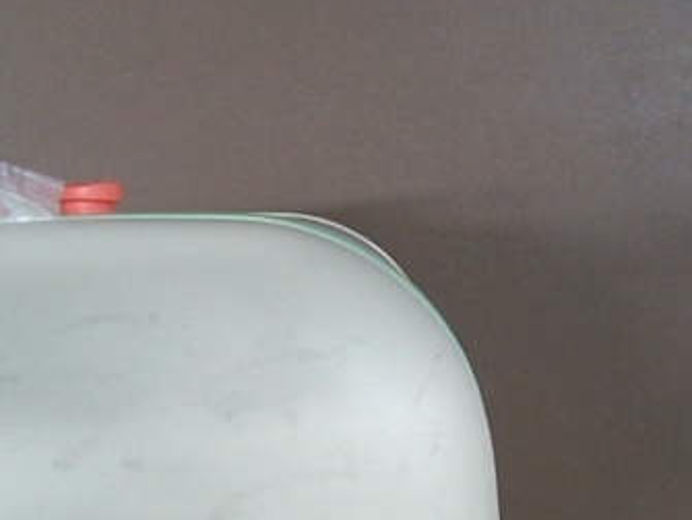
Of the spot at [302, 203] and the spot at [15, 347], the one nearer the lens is the spot at [15, 347].
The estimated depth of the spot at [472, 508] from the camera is 15.4 cm.
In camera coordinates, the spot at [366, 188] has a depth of 32.7 cm.
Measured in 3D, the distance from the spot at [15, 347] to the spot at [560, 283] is 23.4 cm.
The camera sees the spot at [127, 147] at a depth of 32.8 cm.
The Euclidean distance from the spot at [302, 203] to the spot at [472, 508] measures 19.3 cm.
